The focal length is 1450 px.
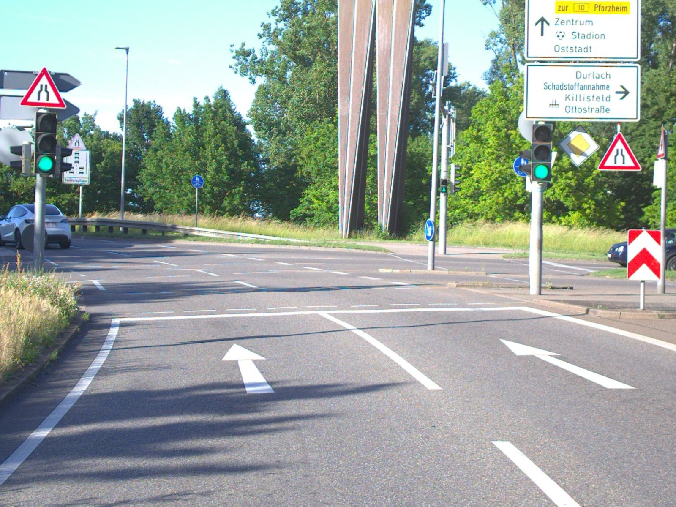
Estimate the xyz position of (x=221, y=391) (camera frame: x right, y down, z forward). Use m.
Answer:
(-1.05, 1.24, 13.13)

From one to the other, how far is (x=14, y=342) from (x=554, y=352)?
247 inches

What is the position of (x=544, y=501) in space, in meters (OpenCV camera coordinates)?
(1.14, 1.36, 8.00)

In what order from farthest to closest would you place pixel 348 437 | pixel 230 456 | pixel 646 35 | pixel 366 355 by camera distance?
pixel 646 35, pixel 366 355, pixel 348 437, pixel 230 456

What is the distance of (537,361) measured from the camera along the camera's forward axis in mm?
15623

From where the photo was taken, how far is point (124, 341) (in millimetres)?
18489

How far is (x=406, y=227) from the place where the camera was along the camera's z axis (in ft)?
225

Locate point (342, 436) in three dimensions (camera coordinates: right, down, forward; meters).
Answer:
(0.04, 1.32, 10.50)

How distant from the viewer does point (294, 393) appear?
1300 centimetres

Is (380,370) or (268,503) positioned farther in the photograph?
(380,370)

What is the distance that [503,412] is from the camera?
11.7 metres

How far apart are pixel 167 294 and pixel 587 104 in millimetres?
8914

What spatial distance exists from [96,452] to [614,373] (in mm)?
6583

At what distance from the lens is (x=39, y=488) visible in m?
8.34

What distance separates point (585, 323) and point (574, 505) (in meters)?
13.0

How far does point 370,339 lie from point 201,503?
34.1 feet

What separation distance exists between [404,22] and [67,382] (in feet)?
184

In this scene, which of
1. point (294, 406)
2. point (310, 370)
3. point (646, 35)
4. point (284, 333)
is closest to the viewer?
point (294, 406)

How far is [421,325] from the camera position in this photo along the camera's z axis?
67.2 ft

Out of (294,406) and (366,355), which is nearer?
(294,406)

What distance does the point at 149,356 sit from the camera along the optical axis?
16413 millimetres

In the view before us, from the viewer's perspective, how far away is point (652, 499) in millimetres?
8102

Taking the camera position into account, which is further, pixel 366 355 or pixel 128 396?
pixel 366 355
